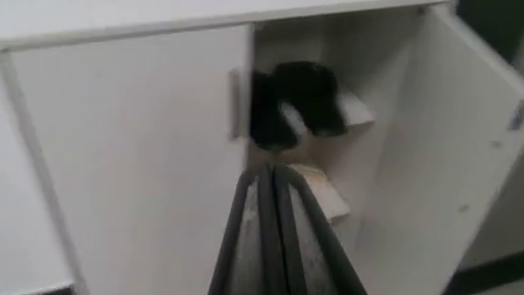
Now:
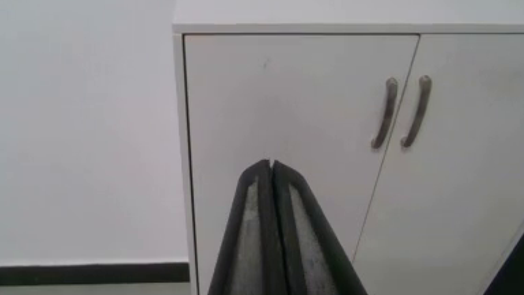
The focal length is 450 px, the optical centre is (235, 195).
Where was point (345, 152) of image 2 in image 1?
[205, 148]
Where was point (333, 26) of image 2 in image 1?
[156, 25]
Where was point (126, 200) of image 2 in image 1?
[9, 232]
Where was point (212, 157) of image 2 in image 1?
[65, 175]
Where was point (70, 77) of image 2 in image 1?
out of view
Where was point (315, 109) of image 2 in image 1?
[162, 111]
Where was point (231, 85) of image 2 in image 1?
[64, 97]
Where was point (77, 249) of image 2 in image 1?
out of view
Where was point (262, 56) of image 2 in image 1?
[90, 64]
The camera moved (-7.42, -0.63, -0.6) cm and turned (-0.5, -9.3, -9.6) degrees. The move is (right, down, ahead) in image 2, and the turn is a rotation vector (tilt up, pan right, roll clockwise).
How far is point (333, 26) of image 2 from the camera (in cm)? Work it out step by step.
Same point in image 1: (156, 25)
Lens distortion: small
Corrected for the turn = (156, 25) rotated by (0.5, 9.3, 9.6) degrees = (259, 18)
Disparity in x = 259 - 333 = -74 px
Pixels from centre = 259 - 235 = 24 px
Depth = (focal length * move right - pixels from centre * move ahead) / disparity = (450 * (-7.42) - 24 * (-0.6)) / (-74) = (-3339 - (-14.4)) / (-74) = -3324.6 / (-74) = 44.9 cm
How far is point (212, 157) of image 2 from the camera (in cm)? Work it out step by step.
Same point in image 1: (65, 175)
Lens distortion: small
Corrected for the turn = (65, 175) rotated by (0.5, 9.3, 9.6) degrees = (150, 151)
Disparity in x = 150 - 212 = -62 px
Pixels from centre = 150 - 235 = -85 px
Depth = (focal length * move right - pixels from centre * move ahead) / disparity = (450 * (-7.42) - (-85) * (-0.6)) / (-62) = (-3339 - 51) / (-62) = -3390 / (-62) = 54.7 cm
